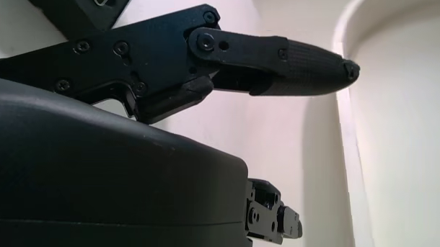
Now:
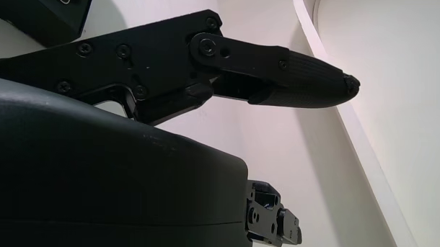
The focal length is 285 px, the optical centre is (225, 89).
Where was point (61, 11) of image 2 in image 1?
[92, 11]
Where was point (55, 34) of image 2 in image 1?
[81, 32]
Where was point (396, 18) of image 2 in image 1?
[434, 88]
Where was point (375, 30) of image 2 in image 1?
[408, 94]
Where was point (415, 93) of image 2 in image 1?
[432, 172]
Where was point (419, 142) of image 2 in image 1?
[422, 225]
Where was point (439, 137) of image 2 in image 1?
out of view
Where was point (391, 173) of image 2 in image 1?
out of view
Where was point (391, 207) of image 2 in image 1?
out of view
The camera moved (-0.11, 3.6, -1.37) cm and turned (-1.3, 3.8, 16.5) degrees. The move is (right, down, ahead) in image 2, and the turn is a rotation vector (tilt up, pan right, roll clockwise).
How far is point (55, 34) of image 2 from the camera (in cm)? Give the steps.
Same point in image 1: (81, 32)
Lens distortion: small
Without the rotation = (81, 32) rotated by (1.3, -3.8, -16.5) degrees = (44, 71)
Disparity in y = 71 - 34 = 37 px
Pixels from centre = 71 - 89 = -18 px
Depth = (focal length × move down - pixels from centre × move ahead) / disparity = (285 × 3.6 - (-18) × (-1.37)) / 37 = (1026 - 24.66) / 37 = 1001.34 / 37 = 27.1 cm
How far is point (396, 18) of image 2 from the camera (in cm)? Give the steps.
Same point in image 1: (434, 88)
Lens distortion: small
Without the rotation = (434, 88) rotated by (1.3, -3.8, -16.5) degrees = (398, 28)
Disparity in y = 28 - 18 = 10 px
Pixels from centre = 28 - 89 = -61 px
Depth = (focal length × move down - pixels from centre × move ahead) / disparity = (285 × 3.6 - (-61) × (-1.37)) / 10 = (1026 - 83.57) / 10 = 942.43 / 10 = 94.2 cm
